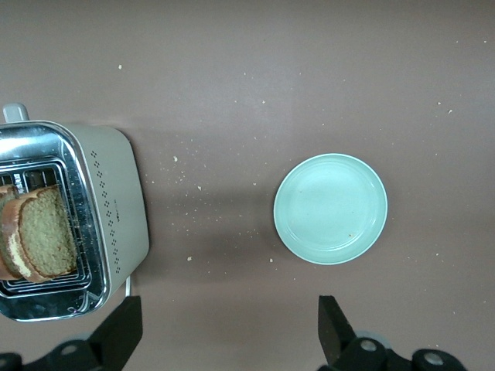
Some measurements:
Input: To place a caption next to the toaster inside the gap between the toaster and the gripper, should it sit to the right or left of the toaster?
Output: right
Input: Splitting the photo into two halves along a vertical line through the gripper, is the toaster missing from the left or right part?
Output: right
